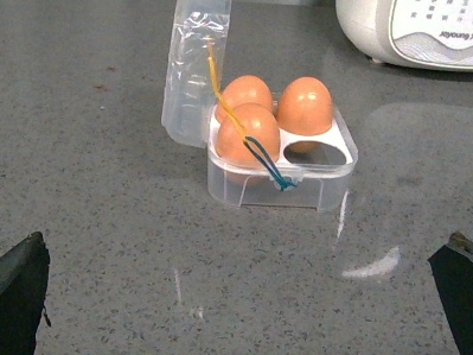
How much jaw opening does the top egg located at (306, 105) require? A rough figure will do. 0.04 m
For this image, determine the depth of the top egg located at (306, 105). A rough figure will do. 0.34 m
